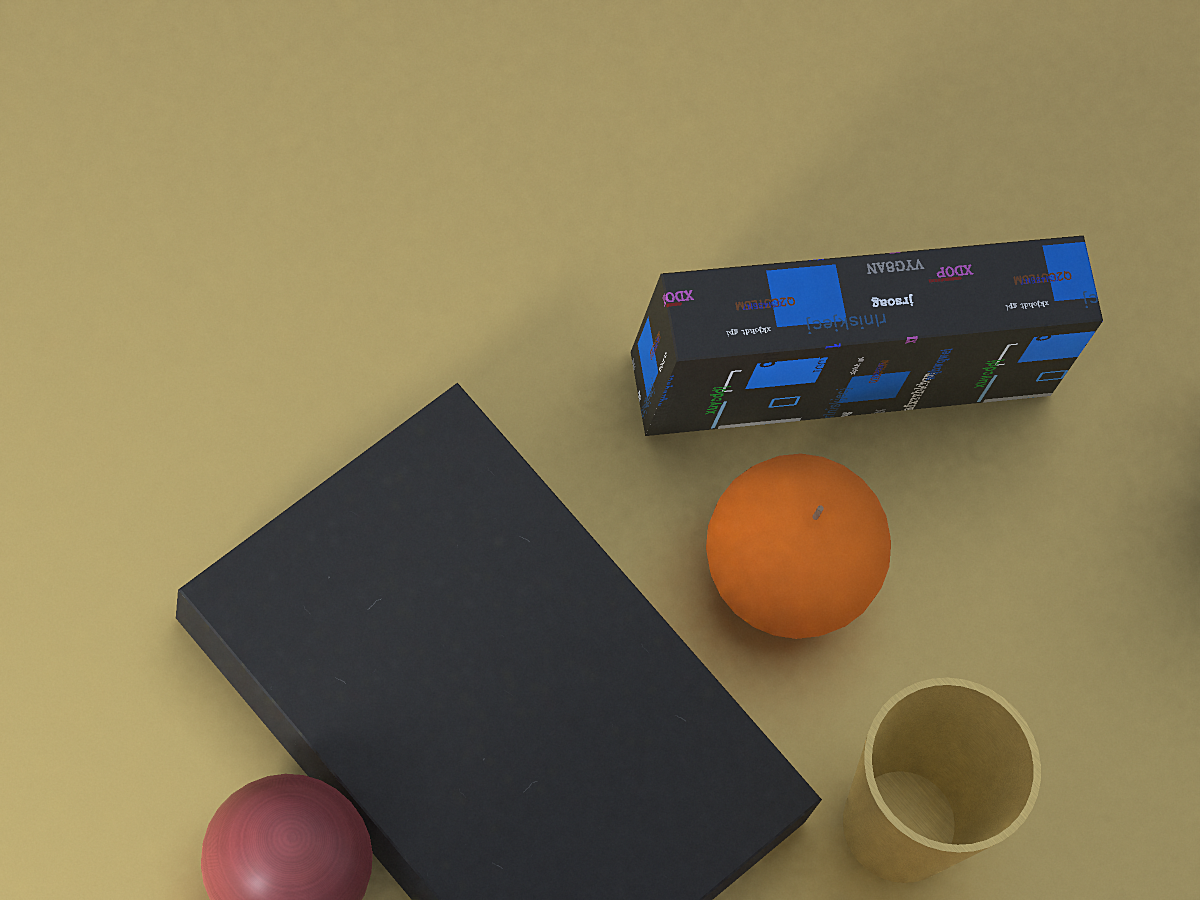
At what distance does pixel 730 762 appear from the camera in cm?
136.7

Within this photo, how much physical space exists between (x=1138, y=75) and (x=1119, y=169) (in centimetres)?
5.0

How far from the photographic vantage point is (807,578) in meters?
1.37

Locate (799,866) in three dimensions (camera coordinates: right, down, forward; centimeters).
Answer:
(8.2, 17.0, 139.5)

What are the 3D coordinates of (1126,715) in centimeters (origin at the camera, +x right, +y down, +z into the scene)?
(22.2, 11.2, 143.9)

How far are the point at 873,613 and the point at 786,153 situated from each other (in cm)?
21.6

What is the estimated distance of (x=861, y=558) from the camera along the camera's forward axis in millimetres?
1380

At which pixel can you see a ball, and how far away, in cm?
[286, 843], 130.0 cm

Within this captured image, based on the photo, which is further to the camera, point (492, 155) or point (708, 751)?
point (492, 155)

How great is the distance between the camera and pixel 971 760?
137.8cm

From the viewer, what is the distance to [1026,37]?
5.093 feet

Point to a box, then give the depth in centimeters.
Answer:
[489,682], 136.5 centimeters

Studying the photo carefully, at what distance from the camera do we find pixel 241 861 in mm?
1302

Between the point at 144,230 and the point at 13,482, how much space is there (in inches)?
5.00

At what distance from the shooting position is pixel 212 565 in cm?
136.7

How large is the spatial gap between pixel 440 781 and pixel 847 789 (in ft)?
0.58

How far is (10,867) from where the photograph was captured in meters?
1.35
